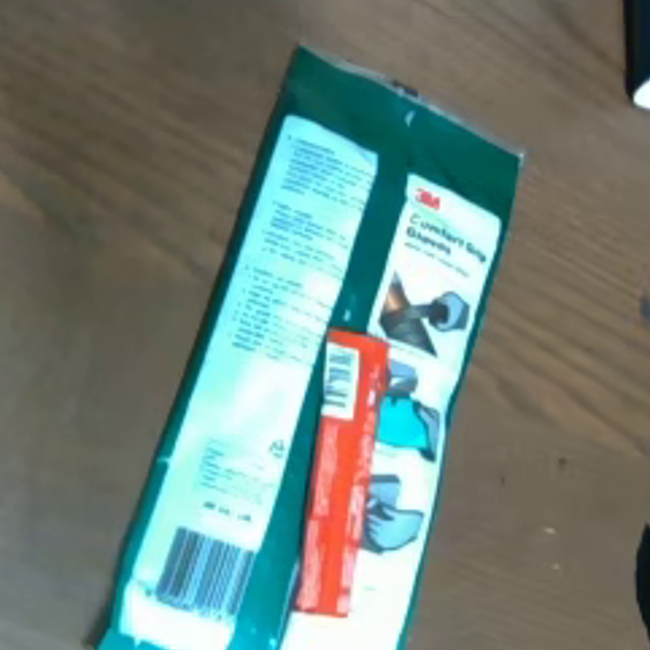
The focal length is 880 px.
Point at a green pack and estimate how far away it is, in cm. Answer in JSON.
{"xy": [376, 203], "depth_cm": 43.2}
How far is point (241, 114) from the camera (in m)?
0.429
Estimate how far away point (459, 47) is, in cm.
48.4
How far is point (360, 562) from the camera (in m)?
0.390
